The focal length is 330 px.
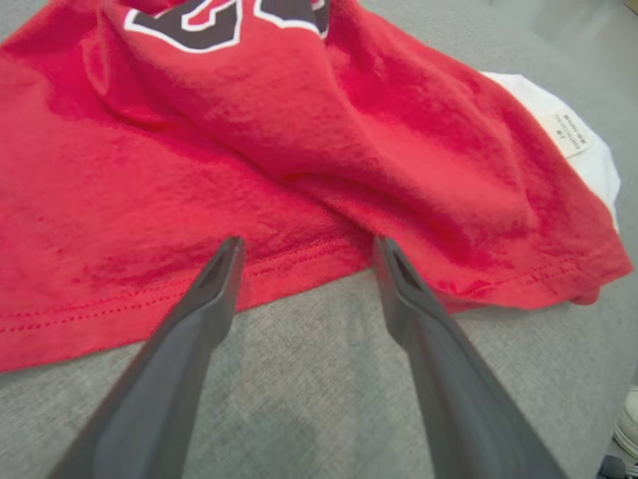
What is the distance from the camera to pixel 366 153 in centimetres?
11.1

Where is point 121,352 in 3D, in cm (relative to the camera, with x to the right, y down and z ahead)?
(-6.0, 3.5, 9.5)

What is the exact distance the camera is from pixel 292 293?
11.9cm

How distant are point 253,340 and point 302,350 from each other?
1.7 centimetres

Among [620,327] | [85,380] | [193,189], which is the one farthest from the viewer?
[620,327]

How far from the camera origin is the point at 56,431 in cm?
8.2

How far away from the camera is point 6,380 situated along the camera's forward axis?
8.2 cm

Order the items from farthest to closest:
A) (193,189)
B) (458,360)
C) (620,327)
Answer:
(620,327) > (193,189) > (458,360)

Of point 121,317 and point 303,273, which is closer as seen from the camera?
point 121,317

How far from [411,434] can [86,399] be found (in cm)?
10.3

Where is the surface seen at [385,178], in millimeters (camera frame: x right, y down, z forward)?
(23, -21, 115)

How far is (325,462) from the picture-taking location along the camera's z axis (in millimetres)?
100

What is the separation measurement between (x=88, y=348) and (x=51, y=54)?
112 millimetres

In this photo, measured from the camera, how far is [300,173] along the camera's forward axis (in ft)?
0.394

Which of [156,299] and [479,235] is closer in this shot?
[156,299]

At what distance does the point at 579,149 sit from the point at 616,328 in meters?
0.109

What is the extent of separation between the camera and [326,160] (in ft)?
0.364

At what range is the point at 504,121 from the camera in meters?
0.146

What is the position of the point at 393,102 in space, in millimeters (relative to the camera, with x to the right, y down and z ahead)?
(31, -58, 137)

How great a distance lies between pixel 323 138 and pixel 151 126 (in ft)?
0.213

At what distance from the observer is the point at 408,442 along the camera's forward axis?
110 mm

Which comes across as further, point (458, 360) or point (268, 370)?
point (268, 370)

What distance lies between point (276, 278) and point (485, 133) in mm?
102
